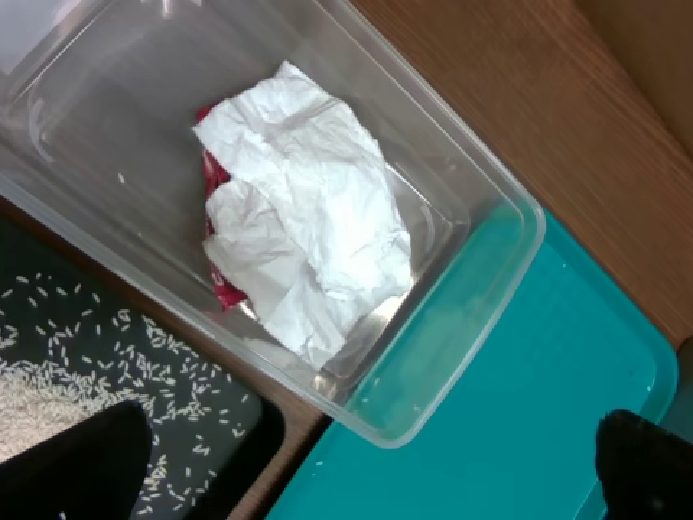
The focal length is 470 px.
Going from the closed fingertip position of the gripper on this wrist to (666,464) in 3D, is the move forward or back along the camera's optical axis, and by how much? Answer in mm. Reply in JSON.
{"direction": "back", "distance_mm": 25}

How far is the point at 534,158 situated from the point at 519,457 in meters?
0.280

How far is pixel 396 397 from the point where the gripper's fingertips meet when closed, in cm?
26.0

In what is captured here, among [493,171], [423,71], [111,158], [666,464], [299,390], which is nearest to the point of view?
[666,464]

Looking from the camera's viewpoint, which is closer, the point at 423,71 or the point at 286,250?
the point at 286,250

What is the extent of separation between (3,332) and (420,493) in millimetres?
333

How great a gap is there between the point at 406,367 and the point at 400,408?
0.055 metres

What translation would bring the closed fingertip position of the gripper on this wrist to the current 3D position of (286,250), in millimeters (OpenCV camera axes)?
(-42, -40, 205)

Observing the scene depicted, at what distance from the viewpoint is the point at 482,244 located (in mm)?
374

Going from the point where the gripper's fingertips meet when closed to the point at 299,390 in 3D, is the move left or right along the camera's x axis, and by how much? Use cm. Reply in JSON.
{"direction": "left", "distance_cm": 3.2}

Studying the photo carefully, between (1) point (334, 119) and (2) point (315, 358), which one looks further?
(2) point (315, 358)

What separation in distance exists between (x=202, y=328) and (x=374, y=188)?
0.484 feet

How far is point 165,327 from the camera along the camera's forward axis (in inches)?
13.11

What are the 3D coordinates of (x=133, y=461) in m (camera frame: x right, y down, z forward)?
(-0.041, 0.039, 0.092)

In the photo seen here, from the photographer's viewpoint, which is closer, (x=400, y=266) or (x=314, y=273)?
(x=314, y=273)

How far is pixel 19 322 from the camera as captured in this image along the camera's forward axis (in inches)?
12.06

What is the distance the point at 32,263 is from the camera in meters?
0.307

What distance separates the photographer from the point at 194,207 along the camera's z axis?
0.333 metres

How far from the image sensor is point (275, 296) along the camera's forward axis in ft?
0.996

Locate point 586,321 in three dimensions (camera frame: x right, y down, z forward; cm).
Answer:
(23.6, 6.0, 44.5)

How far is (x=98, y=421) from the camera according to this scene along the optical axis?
0.273 ft

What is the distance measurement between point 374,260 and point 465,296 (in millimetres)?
78

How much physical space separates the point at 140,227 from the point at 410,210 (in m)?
0.199

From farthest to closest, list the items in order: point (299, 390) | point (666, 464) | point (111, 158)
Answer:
point (111, 158)
point (299, 390)
point (666, 464)

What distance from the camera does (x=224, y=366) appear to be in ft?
1.140

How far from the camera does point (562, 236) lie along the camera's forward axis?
1.370ft

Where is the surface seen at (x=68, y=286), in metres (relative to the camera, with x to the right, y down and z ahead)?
(-0.179, 0.017, 0.314)
